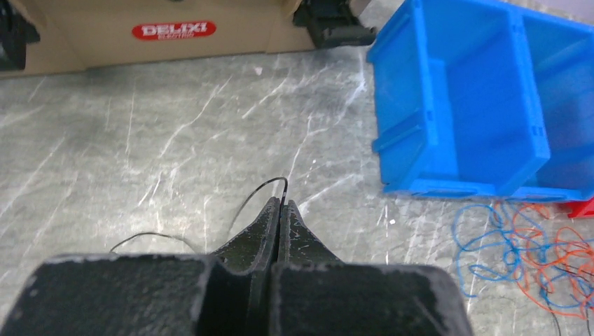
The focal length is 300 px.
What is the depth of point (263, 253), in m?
0.08
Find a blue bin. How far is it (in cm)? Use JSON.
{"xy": [466, 120], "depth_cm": 42.6}
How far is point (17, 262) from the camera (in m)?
0.28
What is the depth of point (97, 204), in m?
0.30
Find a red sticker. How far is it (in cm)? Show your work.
Pixel: (176, 31)
Edges: (132, 33), (216, 28)
Apparent size = √((216 − 132)² + (33 − 28)²) = 84 px
Actual size ≈ 7.9 cm
Depth = focal length × actual size ÷ apparent size = 300 × 7.9 ÷ 84 = 28.2 cm
